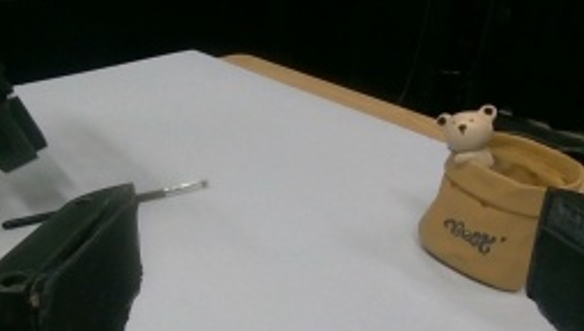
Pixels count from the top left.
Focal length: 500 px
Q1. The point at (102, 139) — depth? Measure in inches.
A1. 18.4 inches

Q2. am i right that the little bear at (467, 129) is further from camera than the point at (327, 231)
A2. nope

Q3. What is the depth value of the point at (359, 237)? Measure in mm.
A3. 353 millimetres

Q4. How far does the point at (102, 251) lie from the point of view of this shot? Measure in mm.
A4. 80 millimetres

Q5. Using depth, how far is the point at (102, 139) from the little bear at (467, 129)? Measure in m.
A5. 0.332 metres

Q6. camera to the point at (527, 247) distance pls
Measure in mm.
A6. 293 millimetres

